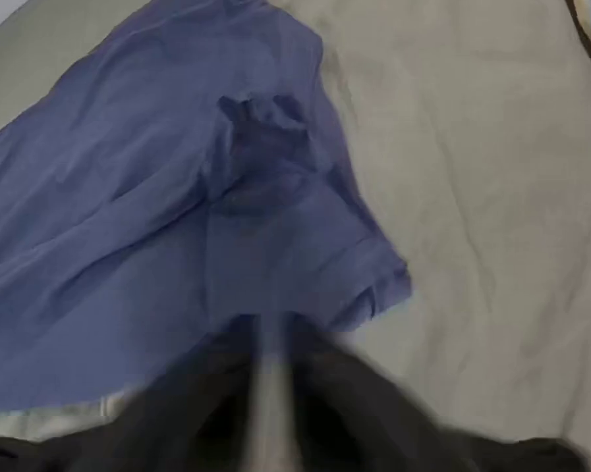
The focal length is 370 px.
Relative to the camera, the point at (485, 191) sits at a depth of 18.6cm.
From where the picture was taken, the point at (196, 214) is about 23.0cm away.
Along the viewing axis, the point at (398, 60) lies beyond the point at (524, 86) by 3.4cm.
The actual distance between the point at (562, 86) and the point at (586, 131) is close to 3.6cm.
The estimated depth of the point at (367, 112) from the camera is 22.5cm.
